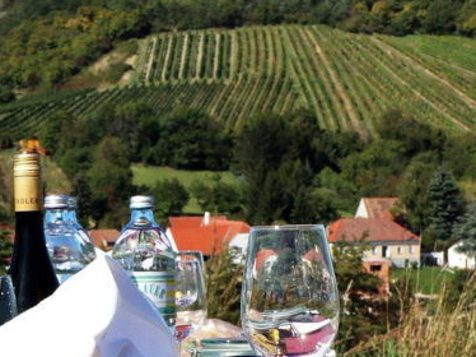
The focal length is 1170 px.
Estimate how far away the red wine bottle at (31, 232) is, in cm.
177.3
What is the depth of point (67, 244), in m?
2.158
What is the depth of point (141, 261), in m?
2.074
